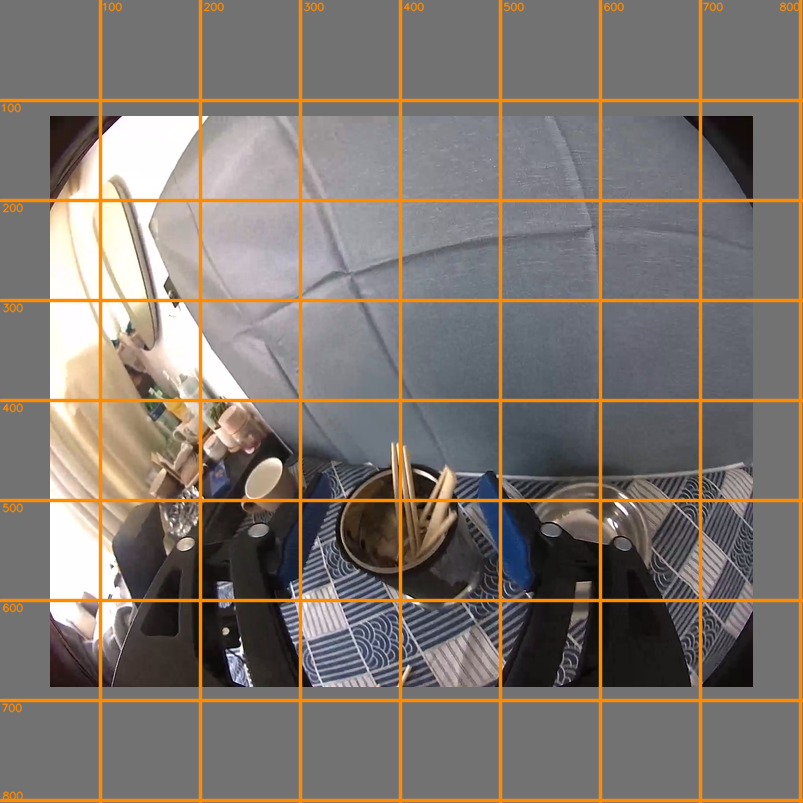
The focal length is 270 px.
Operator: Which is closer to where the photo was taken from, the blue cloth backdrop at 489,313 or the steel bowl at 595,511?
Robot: the blue cloth backdrop
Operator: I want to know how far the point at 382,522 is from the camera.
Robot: around 0.250 m
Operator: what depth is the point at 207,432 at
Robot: around 0.592 m
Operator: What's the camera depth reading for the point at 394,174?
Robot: around 0.146 m
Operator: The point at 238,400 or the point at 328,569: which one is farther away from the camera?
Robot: the point at 238,400
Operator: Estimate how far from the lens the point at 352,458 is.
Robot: around 0.486 m
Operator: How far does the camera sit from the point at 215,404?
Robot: around 0.559 m
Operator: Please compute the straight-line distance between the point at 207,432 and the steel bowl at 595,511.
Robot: around 0.835 m
